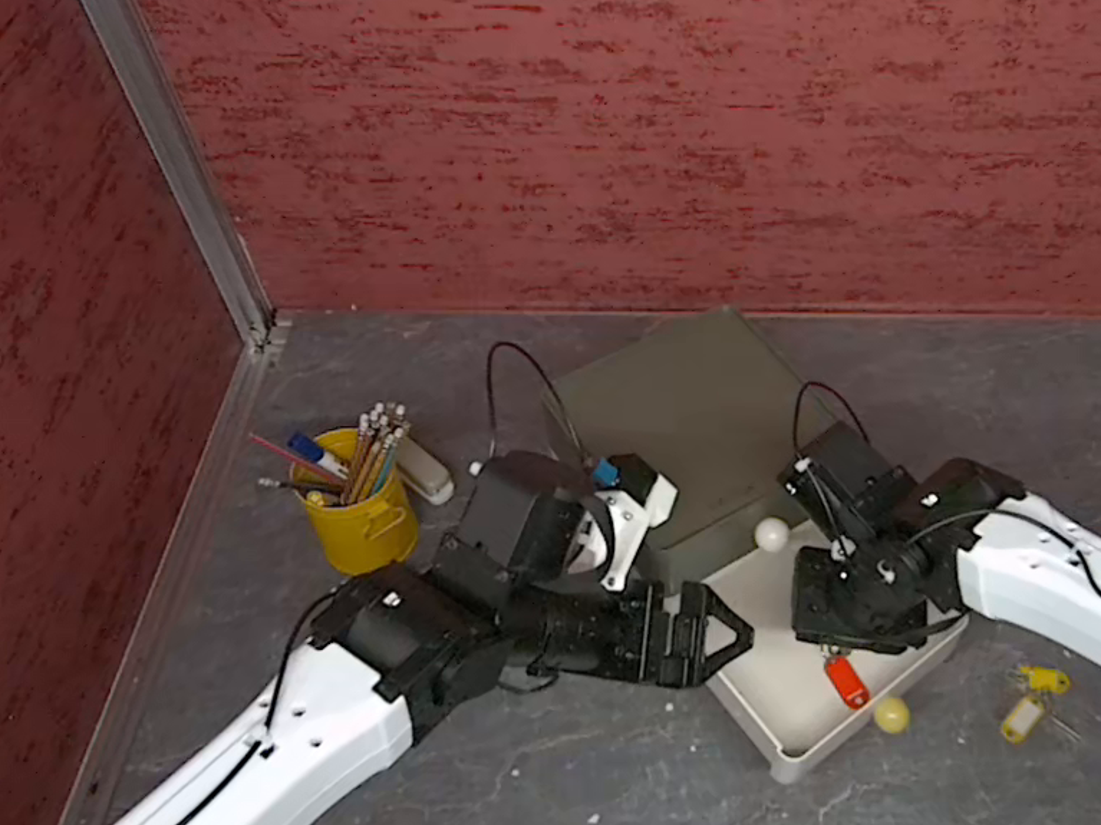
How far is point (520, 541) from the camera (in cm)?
58.0
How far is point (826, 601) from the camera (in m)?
0.77
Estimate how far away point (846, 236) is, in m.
1.18
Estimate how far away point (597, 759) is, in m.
0.90
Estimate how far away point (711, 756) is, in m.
0.90
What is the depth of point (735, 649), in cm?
69.3
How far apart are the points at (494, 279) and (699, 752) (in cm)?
61.2
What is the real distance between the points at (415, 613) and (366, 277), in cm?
78.0
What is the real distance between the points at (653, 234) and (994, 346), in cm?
41.8
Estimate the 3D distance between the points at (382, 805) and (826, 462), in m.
0.50
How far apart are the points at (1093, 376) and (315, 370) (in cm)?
88.7
